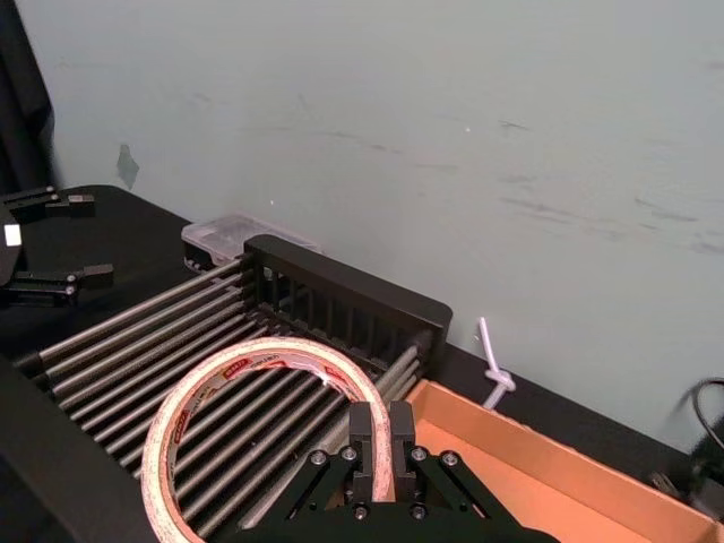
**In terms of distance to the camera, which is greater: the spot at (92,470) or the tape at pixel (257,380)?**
the tape at pixel (257,380)

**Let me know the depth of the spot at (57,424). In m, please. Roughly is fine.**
0.23 m

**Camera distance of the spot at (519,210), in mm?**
372 mm

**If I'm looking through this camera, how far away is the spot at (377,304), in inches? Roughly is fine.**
14 in

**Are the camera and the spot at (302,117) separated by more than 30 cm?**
yes

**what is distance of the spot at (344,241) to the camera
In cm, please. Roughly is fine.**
51 cm

